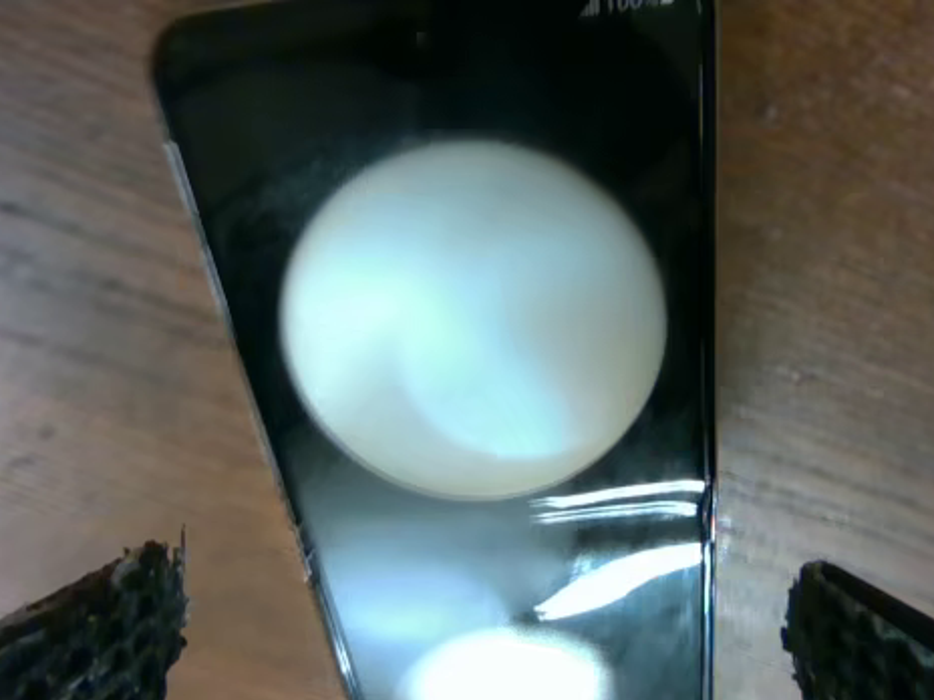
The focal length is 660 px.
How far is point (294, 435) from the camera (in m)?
0.112
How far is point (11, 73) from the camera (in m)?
0.095
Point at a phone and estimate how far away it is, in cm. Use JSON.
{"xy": [518, 606], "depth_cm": 12.4}
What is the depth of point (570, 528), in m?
0.117
